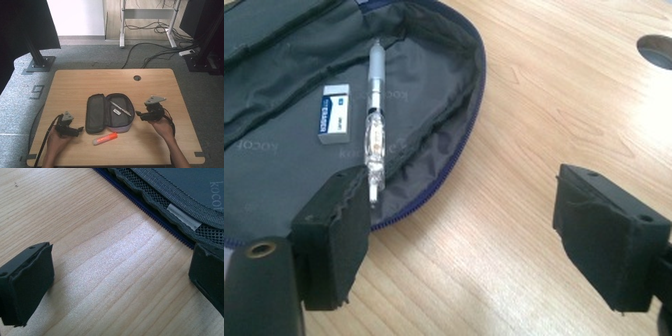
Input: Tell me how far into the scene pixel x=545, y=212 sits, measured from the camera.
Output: ~18.9 centimetres.
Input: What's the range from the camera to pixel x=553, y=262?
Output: ~17.3 centimetres.
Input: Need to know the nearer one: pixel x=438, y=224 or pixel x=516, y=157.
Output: Pixel x=438, y=224.
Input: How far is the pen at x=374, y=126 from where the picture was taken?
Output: ~18.3 centimetres.
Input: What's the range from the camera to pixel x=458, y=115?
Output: ~19.4 centimetres.
